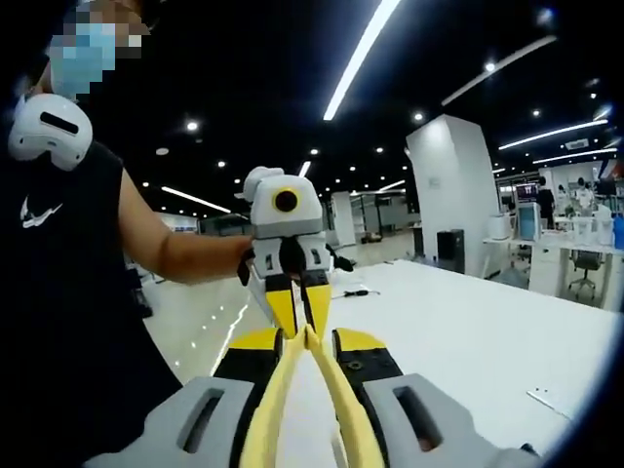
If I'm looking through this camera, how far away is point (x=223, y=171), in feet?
14.0 ft

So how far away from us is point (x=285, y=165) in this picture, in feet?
14.7 ft

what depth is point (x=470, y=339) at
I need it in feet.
1.5 ft

